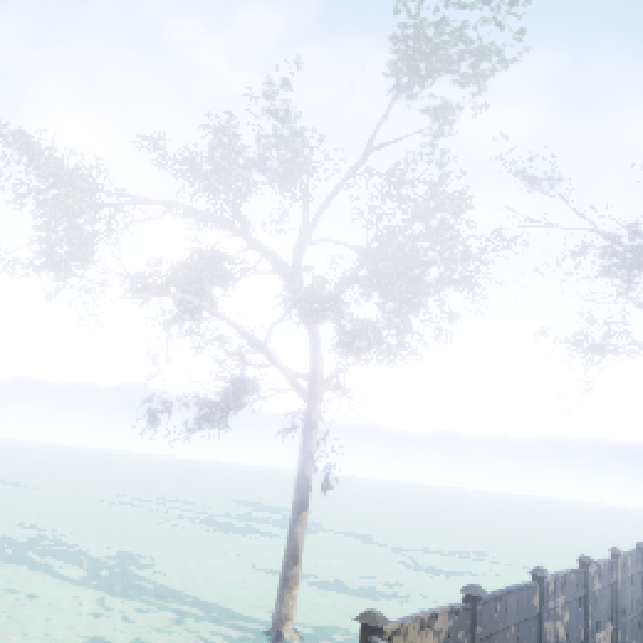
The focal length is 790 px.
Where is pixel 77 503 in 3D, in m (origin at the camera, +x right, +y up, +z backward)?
(-12.21, -8.78, -39.28)

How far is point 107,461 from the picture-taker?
233 feet

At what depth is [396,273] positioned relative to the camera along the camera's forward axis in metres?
20.7

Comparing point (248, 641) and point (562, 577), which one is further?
point (248, 641)

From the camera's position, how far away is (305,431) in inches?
782

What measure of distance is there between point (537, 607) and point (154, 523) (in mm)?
23918

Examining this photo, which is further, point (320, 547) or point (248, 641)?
point (320, 547)

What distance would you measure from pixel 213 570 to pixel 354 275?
12.1m

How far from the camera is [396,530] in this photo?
4554 centimetres

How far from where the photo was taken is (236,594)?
928 inches

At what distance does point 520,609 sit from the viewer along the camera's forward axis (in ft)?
47.4

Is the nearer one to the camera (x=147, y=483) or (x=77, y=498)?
(x=77, y=498)

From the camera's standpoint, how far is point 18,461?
59117 mm

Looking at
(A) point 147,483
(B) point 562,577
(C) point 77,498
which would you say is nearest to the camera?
(B) point 562,577

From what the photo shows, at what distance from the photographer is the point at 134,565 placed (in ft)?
83.6

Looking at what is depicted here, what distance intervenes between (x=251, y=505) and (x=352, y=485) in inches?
1237

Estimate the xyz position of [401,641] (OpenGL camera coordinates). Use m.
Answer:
(0.89, -3.84, -10.40)

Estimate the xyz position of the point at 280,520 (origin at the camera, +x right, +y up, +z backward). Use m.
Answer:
(-2.47, -10.21, -43.14)

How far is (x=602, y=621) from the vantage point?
64.0 feet

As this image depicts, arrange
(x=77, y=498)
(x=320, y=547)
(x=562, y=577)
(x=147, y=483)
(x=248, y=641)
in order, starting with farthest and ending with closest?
(x=147, y=483) > (x=77, y=498) > (x=320, y=547) > (x=248, y=641) > (x=562, y=577)

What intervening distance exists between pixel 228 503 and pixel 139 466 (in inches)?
936

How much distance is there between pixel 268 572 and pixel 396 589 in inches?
167

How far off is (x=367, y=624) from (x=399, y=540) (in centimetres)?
3253
